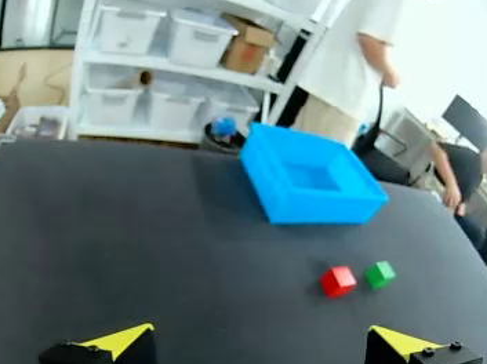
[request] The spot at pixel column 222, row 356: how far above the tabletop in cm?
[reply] It's 0.0 cm up.
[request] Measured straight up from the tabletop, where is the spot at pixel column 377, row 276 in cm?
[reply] It's 1.8 cm up.
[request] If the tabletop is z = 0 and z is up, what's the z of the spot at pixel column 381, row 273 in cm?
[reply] It's 2.7 cm up.
